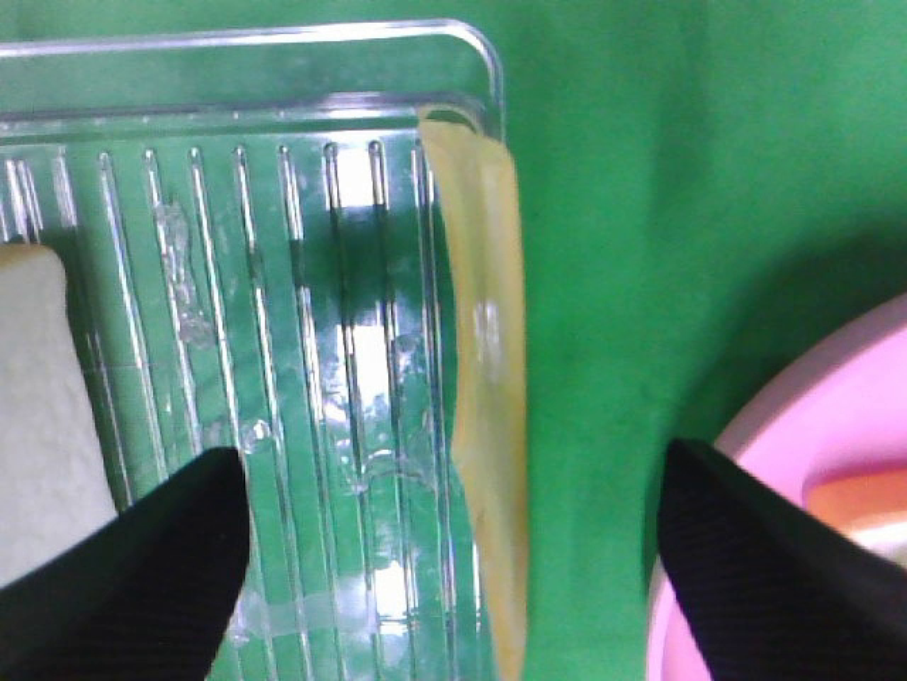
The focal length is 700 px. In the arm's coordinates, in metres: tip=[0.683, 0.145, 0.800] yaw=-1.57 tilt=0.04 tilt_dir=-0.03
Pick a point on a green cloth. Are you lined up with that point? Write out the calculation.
Green cloth: pixel (710, 149)
Where the gripper would land: (446, 351)
Error right in the image ≈ 0.062 m
Error up in the image ≈ 0.053 m
Image right, in the arm's axes = (cos(yaw), sin(yaw)) = (cos(-1.57), sin(-1.57)) = (0.001, -1.000)
Image up, in the arm's axes = (-sin(yaw), cos(yaw)) = (1.000, 0.001)
Move = error right * image right + error up * image up = 0.062 * (0.001, -1.000) + 0.053 * (1.000, 0.001) = (0.053, -0.062) m
New position = tip + move = (0.683, 0.145) + (0.053, -0.062) = (0.736, 0.083) m
Distance to move = sqrt(0.053^2 + (-0.062)^2) = 0.082 m
Lined up (within 0.02 m)? 0.082 >= 0.02, so no
